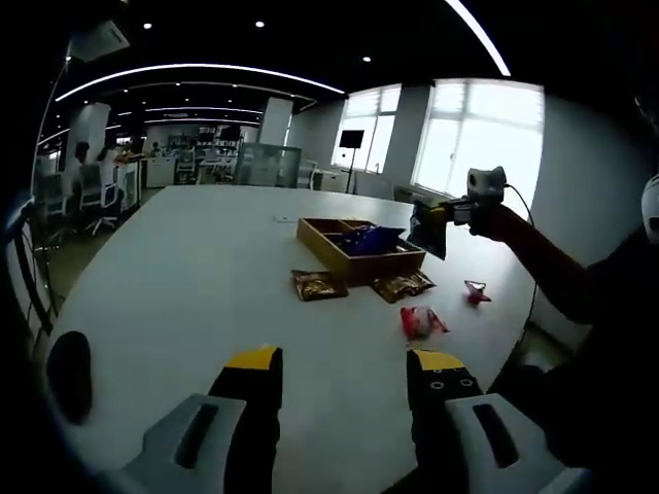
Report the depth value at the point at (x=212, y=151).

Roughly 4.25 m

What's the range from the camera to the small red sweet at (x=474, y=292)?

Roughly 0.36 m

Does the point at (x=321, y=294) fall at a range of less than 0.1 m from the camera?

No

Would you say the red-and-white wrapper at (x=420, y=324) or the point at (x=219, y=132) is farther from the camera?

The point at (x=219, y=132)

Which is the more faraway one, the point at (x=489, y=198) or the point at (x=300, y=121)?

The point at (x=300, y=121)

